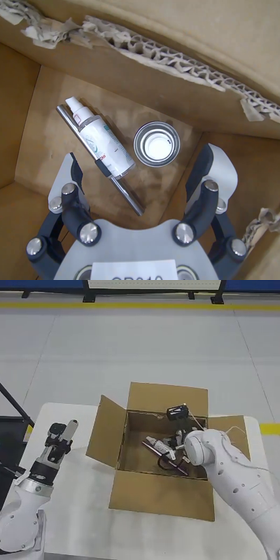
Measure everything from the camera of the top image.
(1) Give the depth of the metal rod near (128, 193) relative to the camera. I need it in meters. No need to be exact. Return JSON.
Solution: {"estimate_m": 0.22}
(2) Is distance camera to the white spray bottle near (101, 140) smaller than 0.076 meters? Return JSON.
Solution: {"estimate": false}
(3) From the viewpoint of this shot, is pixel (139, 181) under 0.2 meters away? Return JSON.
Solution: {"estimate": false}
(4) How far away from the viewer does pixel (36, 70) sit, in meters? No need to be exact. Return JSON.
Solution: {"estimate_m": 0.20}
